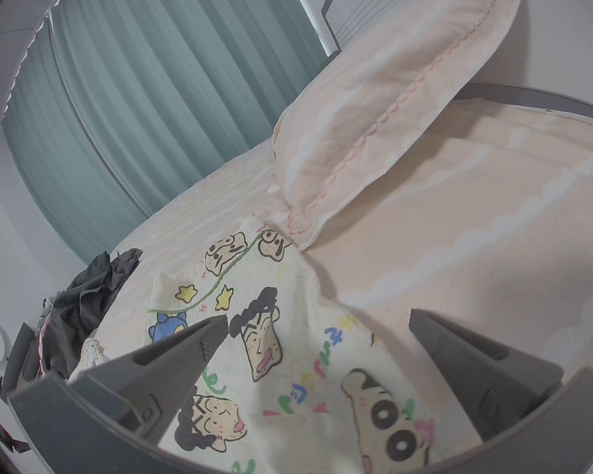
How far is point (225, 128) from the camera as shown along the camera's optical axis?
1108mm

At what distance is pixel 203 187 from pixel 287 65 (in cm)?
93.8

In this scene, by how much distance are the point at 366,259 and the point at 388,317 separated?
1.67 inches

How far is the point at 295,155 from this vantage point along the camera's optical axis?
0.172m

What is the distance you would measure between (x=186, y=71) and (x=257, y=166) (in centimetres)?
109.8

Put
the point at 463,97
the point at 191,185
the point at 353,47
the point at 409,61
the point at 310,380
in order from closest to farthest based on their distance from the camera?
the point at 310,380 < the point at 409,61 < the point at 353,47 < the point at 463,97 < the point at 191,185

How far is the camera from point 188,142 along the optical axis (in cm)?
112.8

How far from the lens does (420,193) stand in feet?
0.453

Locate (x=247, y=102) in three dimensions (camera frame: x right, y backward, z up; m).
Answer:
(-0.321, -1.033, 0.830)

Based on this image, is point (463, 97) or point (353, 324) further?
point (463, 97)

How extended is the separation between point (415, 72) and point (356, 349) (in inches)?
8.71

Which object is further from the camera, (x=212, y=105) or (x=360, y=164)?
(x=212, y=105)

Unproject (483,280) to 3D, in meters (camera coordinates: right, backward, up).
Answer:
(0.095, -0.072, -0.024)

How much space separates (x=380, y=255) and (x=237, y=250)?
0.123 meters

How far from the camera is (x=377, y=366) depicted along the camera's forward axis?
0.235 feet

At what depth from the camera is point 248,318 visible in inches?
4.70

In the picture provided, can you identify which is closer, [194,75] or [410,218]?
[410,218]

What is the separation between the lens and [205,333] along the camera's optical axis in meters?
0.076

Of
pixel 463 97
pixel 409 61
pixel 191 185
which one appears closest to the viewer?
pixel 409 61

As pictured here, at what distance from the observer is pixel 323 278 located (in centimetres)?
12.9

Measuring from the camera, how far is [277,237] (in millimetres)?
160

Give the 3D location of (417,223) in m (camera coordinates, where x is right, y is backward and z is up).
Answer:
(0.085, -0.120, 0.008)

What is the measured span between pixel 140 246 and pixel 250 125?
37.57 inches
